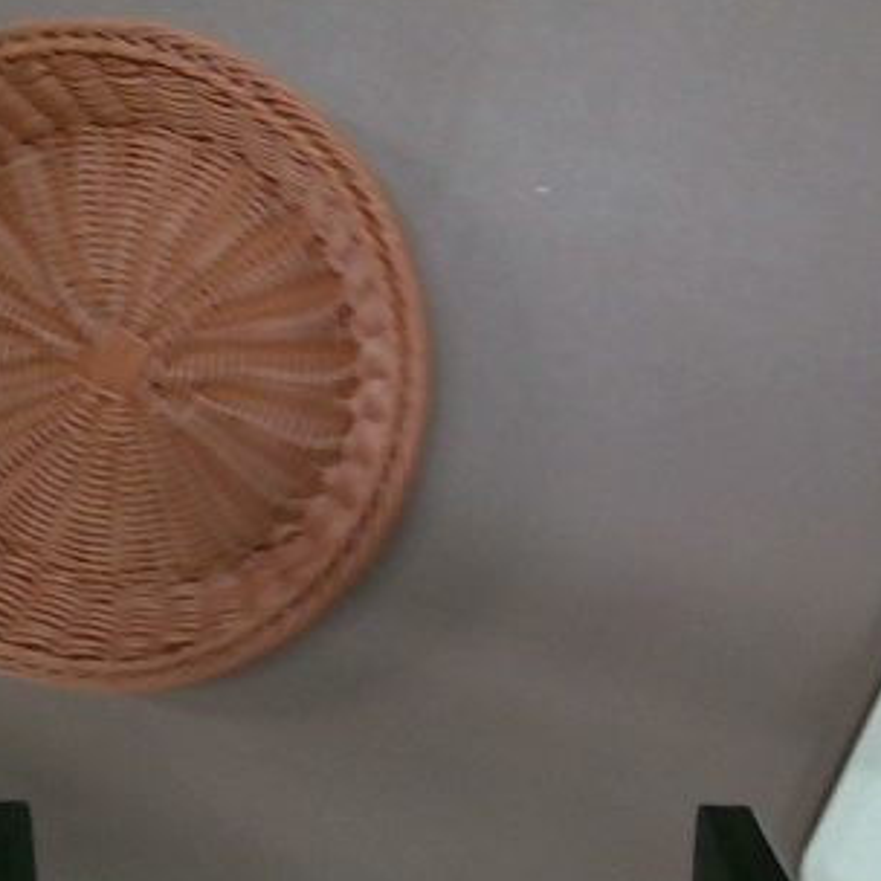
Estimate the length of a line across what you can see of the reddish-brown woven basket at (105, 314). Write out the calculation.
Actual size ~ 28.8 cm
Edge pixels: (101, 21), (101, 685)
Size in pixels = 685 - 21 = 664 px
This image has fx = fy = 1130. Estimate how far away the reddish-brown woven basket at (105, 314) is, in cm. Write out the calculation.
Depth = focal length * actual size / size in pixels = 1130 * 28.8 / 664 = 49.0 cm
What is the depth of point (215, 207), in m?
0.516
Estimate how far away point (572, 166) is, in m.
0.518
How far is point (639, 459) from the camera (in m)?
0.535
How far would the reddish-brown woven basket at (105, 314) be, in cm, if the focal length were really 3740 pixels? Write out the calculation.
Depth = focal length * actual size / size in pixels = 3740 * 28.8 / 664 = 162.2 cm
